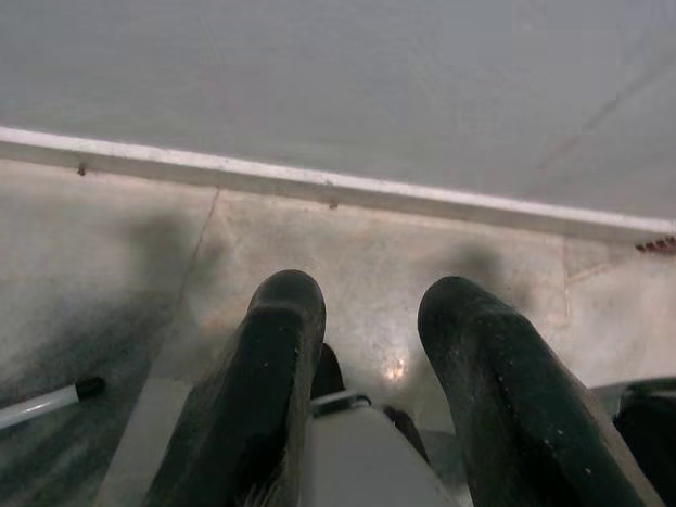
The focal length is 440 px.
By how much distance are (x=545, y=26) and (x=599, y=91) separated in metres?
0.096

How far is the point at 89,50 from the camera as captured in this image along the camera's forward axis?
0.381 metres

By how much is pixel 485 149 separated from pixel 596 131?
0.105 meters

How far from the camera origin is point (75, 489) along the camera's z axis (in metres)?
0.610

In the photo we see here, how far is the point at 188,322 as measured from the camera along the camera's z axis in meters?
0.661

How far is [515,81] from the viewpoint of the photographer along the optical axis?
1.159 ft

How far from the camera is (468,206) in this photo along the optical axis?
0.635 meters

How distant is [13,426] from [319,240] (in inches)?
19.85

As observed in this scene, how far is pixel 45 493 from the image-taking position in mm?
607

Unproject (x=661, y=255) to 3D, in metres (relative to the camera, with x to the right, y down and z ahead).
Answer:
(0.538, 0.004, 0.727)

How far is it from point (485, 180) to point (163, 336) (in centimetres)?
50.2

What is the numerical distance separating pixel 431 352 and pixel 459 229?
2.070 ft

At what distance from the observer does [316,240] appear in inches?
27.10

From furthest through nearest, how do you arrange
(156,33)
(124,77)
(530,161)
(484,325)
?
(530,161), (124,77), (156,33), (484,325)

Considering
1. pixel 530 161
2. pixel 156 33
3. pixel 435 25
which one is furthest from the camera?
pixel 530 161

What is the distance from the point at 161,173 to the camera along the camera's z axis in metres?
0.645

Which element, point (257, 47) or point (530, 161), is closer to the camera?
point (257, 47)

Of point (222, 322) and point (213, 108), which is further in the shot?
point (222, 322)

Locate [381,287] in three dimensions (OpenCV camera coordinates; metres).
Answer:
(0.067, 0.052, 0.686)

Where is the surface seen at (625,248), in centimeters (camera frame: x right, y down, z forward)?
(47.7, -0.9, 72.6)

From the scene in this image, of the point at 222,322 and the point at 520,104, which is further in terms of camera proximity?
the point at 222,322

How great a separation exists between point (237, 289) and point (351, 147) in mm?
294

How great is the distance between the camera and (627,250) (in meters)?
0.726
